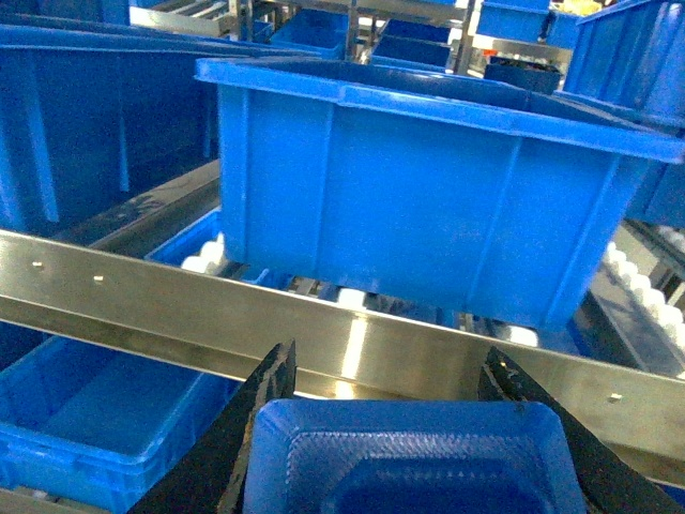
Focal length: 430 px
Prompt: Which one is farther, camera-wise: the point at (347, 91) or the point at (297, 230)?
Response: The point at (297, 230).

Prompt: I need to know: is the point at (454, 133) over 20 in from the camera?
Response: No.

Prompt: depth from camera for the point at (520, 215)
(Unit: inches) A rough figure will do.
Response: 13 in.

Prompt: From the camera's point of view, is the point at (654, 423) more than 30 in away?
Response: No.

